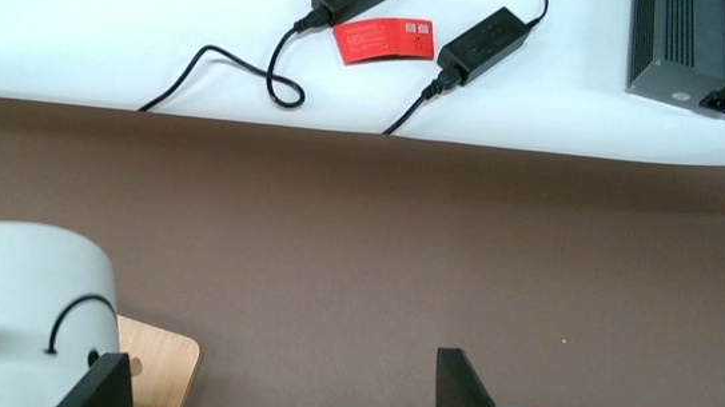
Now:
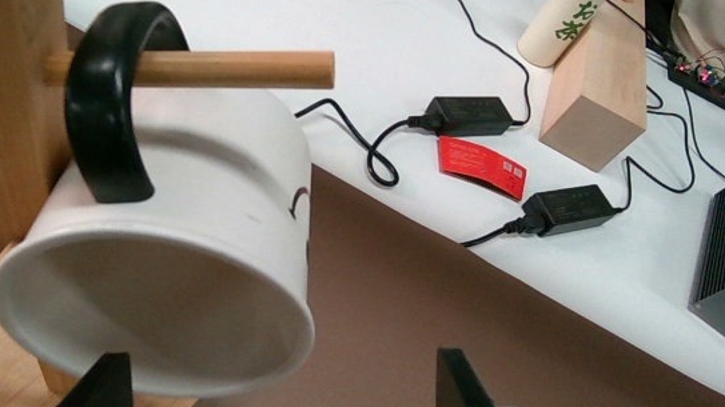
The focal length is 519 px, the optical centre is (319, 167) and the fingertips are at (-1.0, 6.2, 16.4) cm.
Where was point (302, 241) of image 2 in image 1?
[76, 366]
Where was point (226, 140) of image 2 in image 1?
out of view
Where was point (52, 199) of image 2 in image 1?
out of view
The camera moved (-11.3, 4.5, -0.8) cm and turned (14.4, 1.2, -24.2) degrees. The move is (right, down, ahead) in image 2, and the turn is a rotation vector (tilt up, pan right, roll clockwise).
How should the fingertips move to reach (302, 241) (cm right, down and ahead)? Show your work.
Same point in image 1: (76, 366)
Lens distortion: small
Without the rotation = (76, 366) rotated by (-14.4, -1.2, 24.2) degrees = (-62, 391)
Shift in x = -62 - 302 = -364 px
Pixels from centre = -62 - 319 = -381 px
Depth = (focal length * move right - pixels from centre * move ahead) / shift = (519 * (-11.3) - (-381) * (-0.8)) / (-364) = (-5864.7 - 304.8) / (-364) = -6169.5 / (-364) = 16.9 cm
Right of the camera = (x - centre x) * depth / focal length = (302 - 319) * 16.9 / 519 = -0.6 cm
Down from the camera = (y - centre y) * depth / focal length = (241 - 167) * 16.9 / 519 = 2.4 cm
From the fingertips = (right, down, depth) - fingertips = (-0.6, 2.4, 16.9) - (-1.0, 6.2, 16.4) = (0.4, -3.8, 0.5) cm
Between the fingers? no
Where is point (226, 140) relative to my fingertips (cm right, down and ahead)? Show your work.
Same point in image 1: out of view, so can't triangulate
Depth ~ 16.1 cm
Right of the camera = (x - centre x) * depth / focal length = (226 - 319) * 16.1 / 519 = -2.9 cm
Down from the camera = (y - centre y) * depth / focal length = (140 - 167) * 16.1 / 519 = -0.8 cm
From the fingertips = (right, down, depth) - fingertips = (-2.9, -0.8, 16.1) - (-1.0, 6.2, 16.4) = (-1.9, -7.0, -0.3) cm
Between the fingers? no
